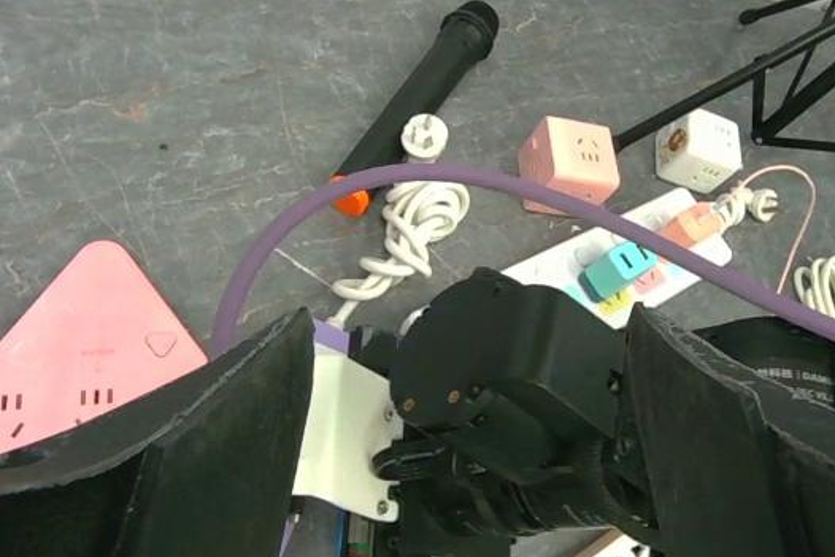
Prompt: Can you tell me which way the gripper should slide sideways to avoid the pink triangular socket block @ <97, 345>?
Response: Right.

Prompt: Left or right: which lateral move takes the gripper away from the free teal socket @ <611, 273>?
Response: Left.

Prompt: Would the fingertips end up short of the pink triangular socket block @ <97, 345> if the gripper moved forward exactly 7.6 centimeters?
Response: Yes.

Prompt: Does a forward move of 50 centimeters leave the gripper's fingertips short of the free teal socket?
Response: No.

